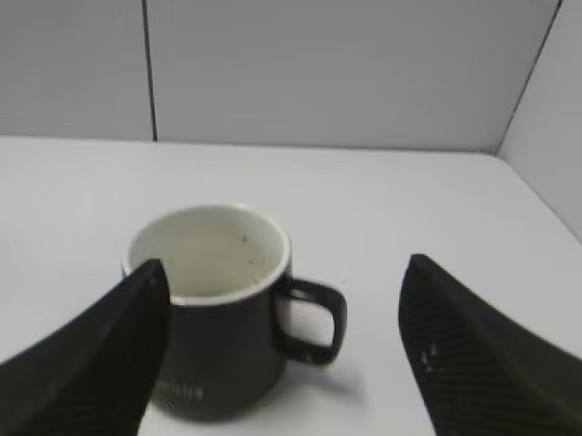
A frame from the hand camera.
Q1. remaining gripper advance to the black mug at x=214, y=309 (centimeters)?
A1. About 5 centimeters.

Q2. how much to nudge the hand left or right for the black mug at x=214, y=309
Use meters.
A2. Left by 0.03 meters.

